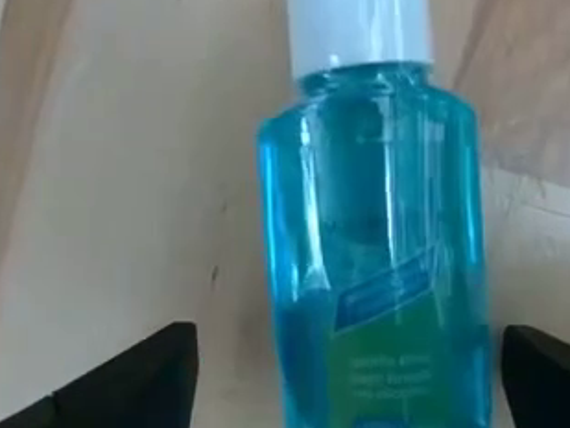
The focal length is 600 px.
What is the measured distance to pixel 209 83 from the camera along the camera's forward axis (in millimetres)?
113

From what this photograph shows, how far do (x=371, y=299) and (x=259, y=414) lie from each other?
0.041m

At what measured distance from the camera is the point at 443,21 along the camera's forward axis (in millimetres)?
105

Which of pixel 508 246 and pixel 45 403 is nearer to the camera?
pixel 45 403

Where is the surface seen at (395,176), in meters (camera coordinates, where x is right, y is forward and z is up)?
(0.016, 0.087, 0.005)

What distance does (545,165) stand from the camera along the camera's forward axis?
0.341 ft

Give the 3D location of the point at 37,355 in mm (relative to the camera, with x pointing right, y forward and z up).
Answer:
(-50, 121, -29)

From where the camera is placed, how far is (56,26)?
11.7cm

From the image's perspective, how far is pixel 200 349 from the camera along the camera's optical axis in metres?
0.116

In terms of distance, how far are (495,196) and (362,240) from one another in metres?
0.032

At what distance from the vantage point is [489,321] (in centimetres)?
10.7

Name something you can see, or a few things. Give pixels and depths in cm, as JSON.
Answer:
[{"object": "blue mouthwash bottle", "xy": [371, 283], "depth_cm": 8.8}, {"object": "white cap", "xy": [360, 4], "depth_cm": 8.8}]

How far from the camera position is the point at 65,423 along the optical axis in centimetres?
6.6

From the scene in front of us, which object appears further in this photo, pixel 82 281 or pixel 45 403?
pixel 82 281

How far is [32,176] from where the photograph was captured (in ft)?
0.391

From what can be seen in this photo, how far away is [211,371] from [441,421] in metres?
0.047

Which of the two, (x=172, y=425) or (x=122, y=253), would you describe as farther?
(x=122, y=253)

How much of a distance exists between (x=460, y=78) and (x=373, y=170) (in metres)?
0.031
